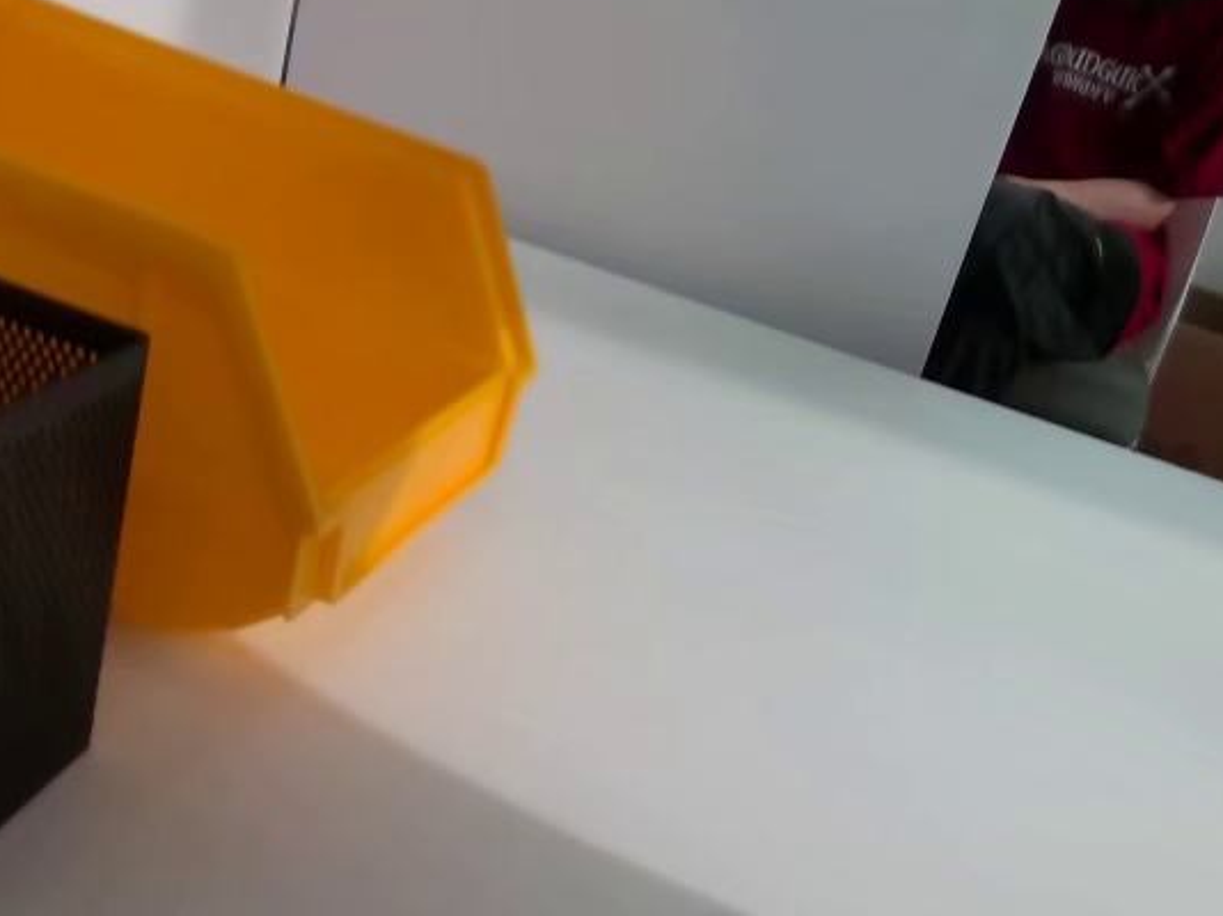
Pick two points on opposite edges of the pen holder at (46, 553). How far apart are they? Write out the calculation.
Actual size ≈ 11.0 cm
Edge pixels: (67, 308), (67, 766)
Apparent size = 766 − 308 = 458 px
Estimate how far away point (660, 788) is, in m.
0.387
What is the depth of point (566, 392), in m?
0.614
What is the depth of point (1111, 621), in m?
0.560
